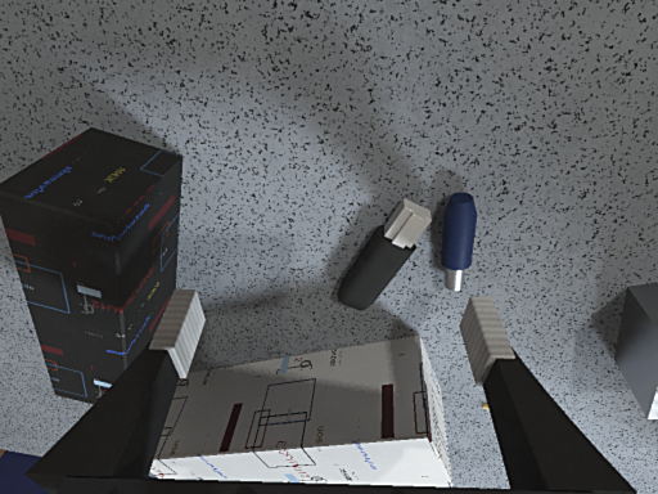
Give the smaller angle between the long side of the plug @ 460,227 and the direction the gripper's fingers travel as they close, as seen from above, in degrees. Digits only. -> 82
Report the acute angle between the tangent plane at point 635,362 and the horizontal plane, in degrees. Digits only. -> 90
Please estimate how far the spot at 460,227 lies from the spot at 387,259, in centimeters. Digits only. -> 3.0
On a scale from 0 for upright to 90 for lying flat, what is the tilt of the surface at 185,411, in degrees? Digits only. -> 0
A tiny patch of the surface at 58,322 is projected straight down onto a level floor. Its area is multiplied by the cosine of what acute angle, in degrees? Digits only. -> 0
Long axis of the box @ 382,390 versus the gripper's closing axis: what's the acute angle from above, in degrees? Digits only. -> 23
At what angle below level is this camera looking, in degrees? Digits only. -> 52
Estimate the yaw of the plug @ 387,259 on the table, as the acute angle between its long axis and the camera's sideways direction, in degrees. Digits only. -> 66
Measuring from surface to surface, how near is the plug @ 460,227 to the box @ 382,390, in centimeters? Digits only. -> 3.9
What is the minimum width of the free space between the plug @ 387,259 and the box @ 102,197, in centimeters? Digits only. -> 7.4
